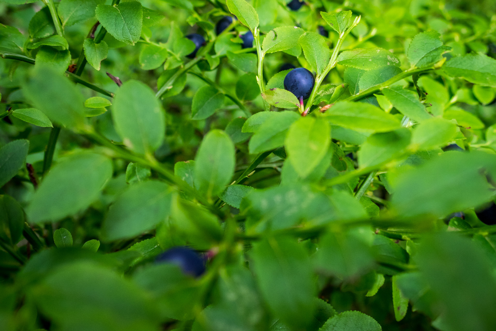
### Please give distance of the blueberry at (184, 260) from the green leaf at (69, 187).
approx 2.1 cm

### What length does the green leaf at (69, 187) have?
My estimate is 1.5 cm.

